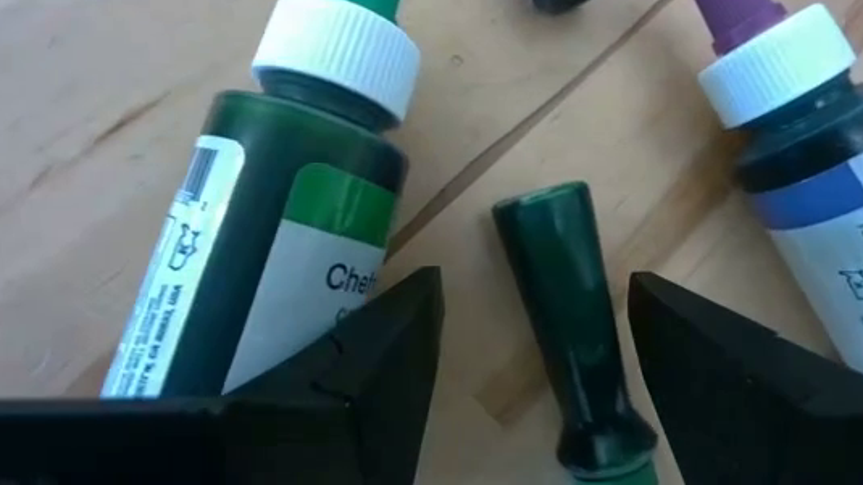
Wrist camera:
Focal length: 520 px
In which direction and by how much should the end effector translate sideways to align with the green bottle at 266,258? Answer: Left by 39 mm.
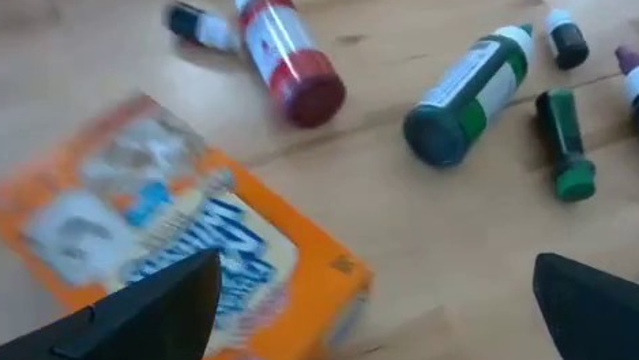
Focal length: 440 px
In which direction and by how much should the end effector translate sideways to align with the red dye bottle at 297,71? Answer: Left by 30 mm.
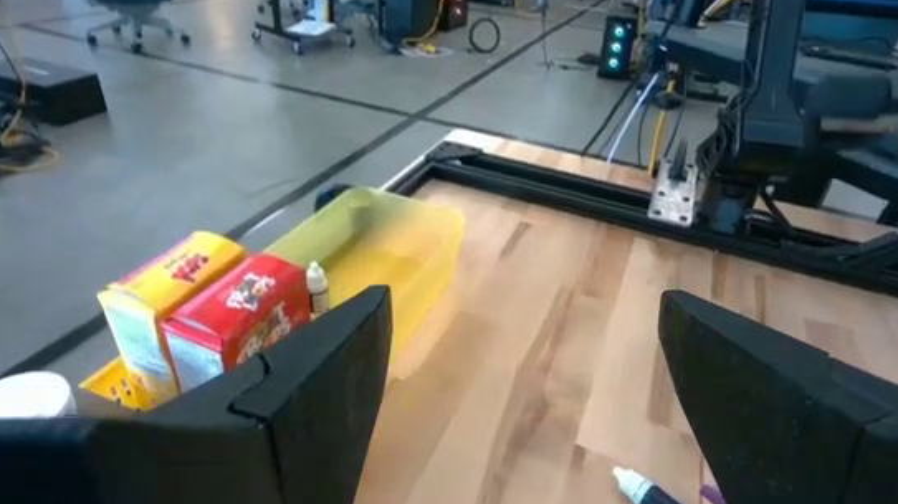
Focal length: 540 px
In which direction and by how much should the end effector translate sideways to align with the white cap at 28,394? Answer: Left by 218 mm.
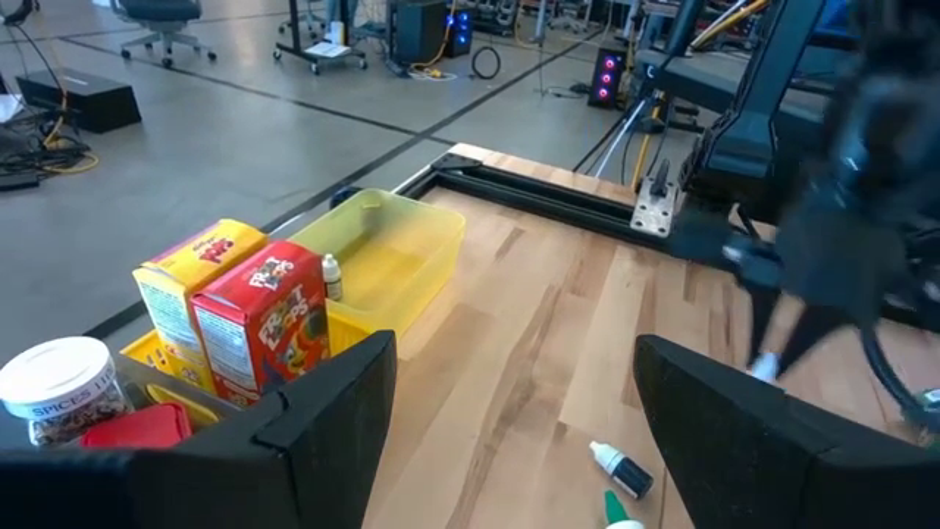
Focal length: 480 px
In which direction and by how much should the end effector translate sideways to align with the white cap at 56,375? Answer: Left by 215 mm.
